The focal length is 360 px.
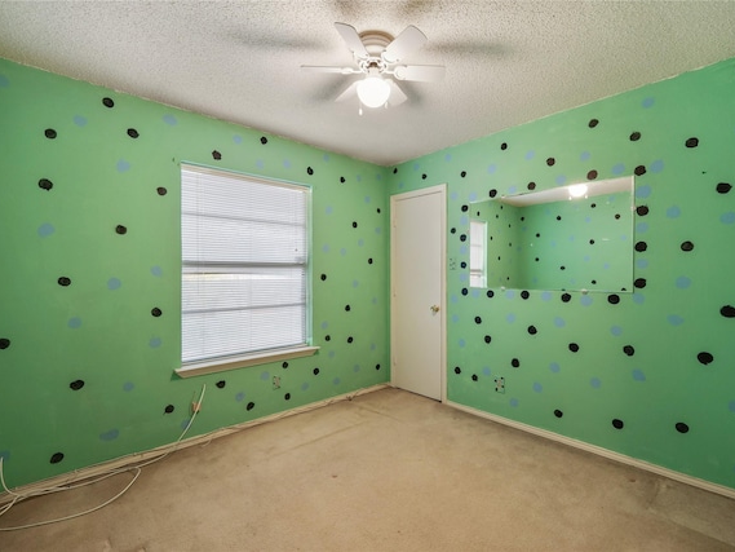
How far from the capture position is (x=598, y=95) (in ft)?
7.75

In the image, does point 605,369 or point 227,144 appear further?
point 227,144

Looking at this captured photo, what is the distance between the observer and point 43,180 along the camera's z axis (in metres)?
2.15

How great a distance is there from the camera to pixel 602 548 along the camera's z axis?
1.61 meters

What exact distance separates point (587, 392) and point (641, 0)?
2281 millimetres

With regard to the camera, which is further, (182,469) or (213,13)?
(182,469)

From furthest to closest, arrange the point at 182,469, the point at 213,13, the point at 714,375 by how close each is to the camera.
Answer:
the point at 182,469, the point at 714,375, the point at 213,13

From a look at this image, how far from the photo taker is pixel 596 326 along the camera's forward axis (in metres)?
2.45

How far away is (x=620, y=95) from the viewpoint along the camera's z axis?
7.61 feet

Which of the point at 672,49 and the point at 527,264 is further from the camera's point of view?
the point at 527,264

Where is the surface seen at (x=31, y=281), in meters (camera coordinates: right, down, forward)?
(-1.93, 0.03, 2.11)

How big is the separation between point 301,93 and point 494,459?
9.11 feet

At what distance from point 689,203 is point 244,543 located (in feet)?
9.93

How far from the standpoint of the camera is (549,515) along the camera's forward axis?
6.01 ft

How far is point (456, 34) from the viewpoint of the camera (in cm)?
179

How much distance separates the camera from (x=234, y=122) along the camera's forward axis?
288 centimetres

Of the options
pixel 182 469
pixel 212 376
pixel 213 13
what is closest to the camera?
pixel 213 13

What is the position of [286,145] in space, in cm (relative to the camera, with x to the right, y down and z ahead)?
(-72, -116, 319)

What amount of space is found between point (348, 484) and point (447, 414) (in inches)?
52.1

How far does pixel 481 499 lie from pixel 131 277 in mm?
2579

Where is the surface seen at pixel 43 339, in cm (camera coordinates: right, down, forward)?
(-189, 37, 214)

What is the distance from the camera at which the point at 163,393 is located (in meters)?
2.55

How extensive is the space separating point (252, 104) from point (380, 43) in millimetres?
1134
